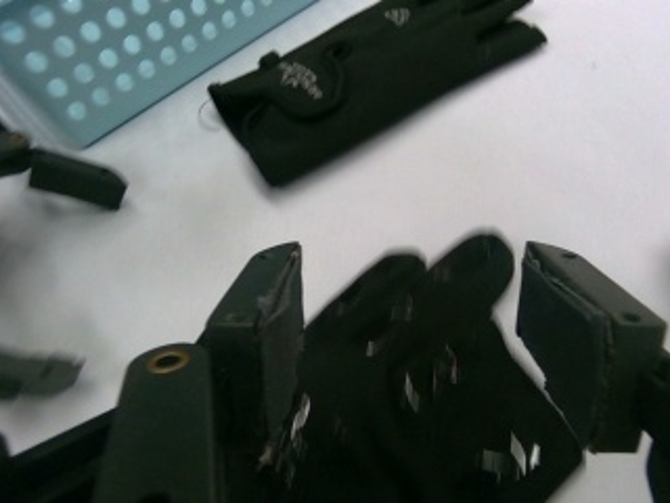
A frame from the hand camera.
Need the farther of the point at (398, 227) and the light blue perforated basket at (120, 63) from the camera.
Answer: The light blue perforated basket at (120, 63).
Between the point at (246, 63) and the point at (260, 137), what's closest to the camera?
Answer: The point at (260, 137).
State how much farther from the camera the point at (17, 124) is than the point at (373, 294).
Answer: 11.5 centimeters.
